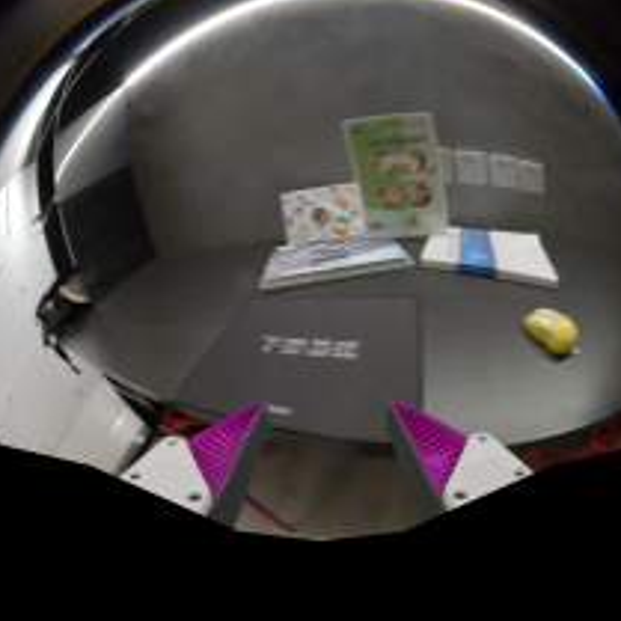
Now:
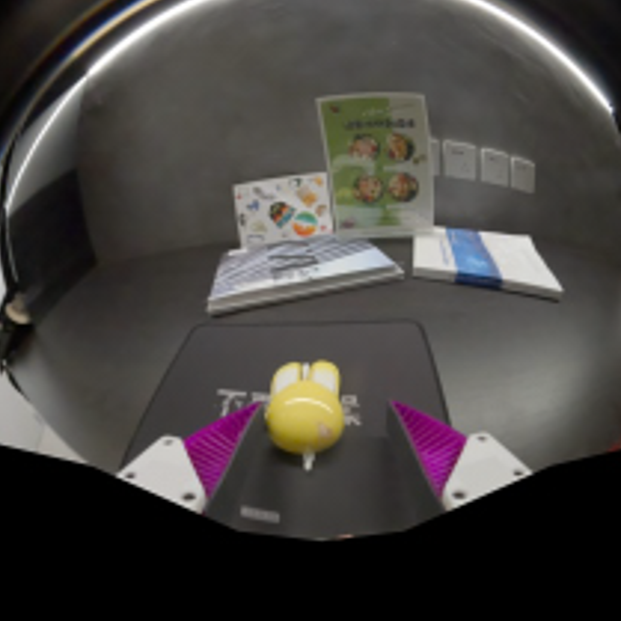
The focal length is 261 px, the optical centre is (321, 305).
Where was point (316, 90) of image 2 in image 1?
[342, 113]
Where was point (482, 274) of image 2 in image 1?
[480, 265]
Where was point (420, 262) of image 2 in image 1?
[427, 255]
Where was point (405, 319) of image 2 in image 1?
[406, 296]
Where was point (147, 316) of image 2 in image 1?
[210, 294]
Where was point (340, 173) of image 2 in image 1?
[366, 184]
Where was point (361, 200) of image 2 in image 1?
[385, 206]
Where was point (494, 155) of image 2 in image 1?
[503, 161]
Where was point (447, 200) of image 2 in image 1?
[462, 203]
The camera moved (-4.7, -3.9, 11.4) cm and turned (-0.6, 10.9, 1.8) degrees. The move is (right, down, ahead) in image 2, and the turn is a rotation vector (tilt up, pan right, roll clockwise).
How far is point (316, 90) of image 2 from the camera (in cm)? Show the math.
Same point in image 1: (342, 113)
Lens distortion: too large to triangulate
Depth ~ 42.2 cm
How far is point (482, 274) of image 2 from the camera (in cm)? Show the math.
Same point in image 1: (480, 265)
Lens distortion: too large to triangulate
Depth ~ 35.5 cm
